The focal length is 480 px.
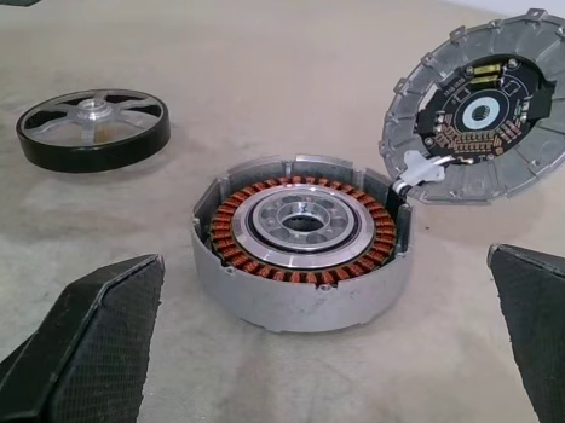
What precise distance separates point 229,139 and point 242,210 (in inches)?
4.72

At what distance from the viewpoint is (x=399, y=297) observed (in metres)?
0.185

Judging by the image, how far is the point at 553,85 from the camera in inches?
6.41

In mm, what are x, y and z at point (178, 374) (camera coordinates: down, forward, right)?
(54, 156, -34)

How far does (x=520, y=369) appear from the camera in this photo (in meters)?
0.087

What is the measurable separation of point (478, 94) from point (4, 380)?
17.2 cm

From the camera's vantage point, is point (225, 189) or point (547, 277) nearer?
point (547, 277)

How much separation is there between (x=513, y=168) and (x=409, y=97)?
0.048m

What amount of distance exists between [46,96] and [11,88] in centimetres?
3.8

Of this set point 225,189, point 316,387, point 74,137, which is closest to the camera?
point 316,387

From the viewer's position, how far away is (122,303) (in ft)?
0.257

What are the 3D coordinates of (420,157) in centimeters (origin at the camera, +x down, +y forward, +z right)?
(-2.2, 19.5, 5.6)

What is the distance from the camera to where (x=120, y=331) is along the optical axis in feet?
0.254

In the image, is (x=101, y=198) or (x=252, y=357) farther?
(x=101, y=198)

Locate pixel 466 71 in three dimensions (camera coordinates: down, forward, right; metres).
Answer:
(-0.051, 0.174, 0.067)

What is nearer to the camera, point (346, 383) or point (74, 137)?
point (346, 383)

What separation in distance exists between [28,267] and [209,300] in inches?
3.21

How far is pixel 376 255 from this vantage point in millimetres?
176

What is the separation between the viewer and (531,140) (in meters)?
0.173

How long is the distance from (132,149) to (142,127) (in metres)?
0.024

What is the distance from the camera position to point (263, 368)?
0.159 m

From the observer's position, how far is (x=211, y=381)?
154 millimetres

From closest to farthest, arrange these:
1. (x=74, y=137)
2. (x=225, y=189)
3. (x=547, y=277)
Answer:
(x=547, y=277), (x=225, y=189), (x=74, y=137)
